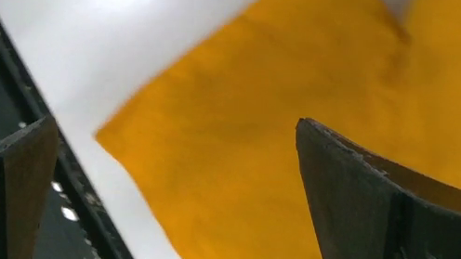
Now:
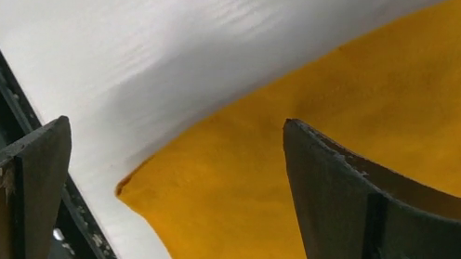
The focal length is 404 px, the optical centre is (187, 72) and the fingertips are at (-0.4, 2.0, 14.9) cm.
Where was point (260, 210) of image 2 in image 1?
[203, 144]
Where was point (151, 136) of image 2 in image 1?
[119, 94]
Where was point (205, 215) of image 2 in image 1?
[163, 154]
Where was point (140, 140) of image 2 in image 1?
[112, 99]
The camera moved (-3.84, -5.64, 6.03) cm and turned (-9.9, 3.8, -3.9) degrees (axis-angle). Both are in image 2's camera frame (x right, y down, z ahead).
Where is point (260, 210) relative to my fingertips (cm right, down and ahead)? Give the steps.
Same point in image 1: (203, 144)
Lens distortion: small
Corrected for the turn = (203, 144) rotated by (9.9, -3.8, 3.9) degrees = (174, 73)
Shift in y = 73 - 210 = -137 px
Pixels from centre = 73 - 72 = 1 px
Depth = (focal length * move down - pixels from centre * move ahead) / shift = (404 * (-5.64) - 1 * 6.03) / (-137) = (-2278.56 - 6.03) / (-137) = -2284.59 / (-137) = 16.7 cm
Right of the camera = (x - centre x) * depth / focal length = (260 - 187) * 16.7 / 404 = 3.0 cm
Down from the camera = (y - centre y) * depth / focal length = (210 - 72) * 16.7 / 404 = 5.7 cm
Offset = (right, down, depth) - fingertips = (3.0, 5.7, 16.7) - (-0.4, 2.0, 14.9) = (3.4, 3.7, 1.8) cm
Would closing now pinch that exact spot? no
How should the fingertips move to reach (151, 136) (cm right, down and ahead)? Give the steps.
Same point in image 1: (119, 94)
Lens distortion: small
Corrected for the turn = (119, 94) rotated by (9.9, -3.8, 3.9) degrees = (92, 18)
Shift in y = 18 - 136 = -118 px
Pixels from centre = 18 - 72 = -54 px
Depth = (focal length * move down - pixels from centre * move ahead) / shift = (404 * (-5.64) - (-54) * 6.03) / (-118) = (-2278.56 - (-325.62)) / (-118) = -1952.94 / (-118) = 16.6 cm
Right of the camera = (x - centre x) * depth / focal length = (151 - 187) * 16.6 / 404 = -1.5 cm
Down from the camera = (y - centre y) * depth / focal length = (136 - 72) * 16.6 / 404 = 2.6 cm
Offset = (right, down, depth) - fingertips = (-1.5, 2.6, 16.6) - (-0.4, 2.0, 14.9) = (-1.1, 0.6, 1.7) cm
Would closing now pinch that exact spot? maybe
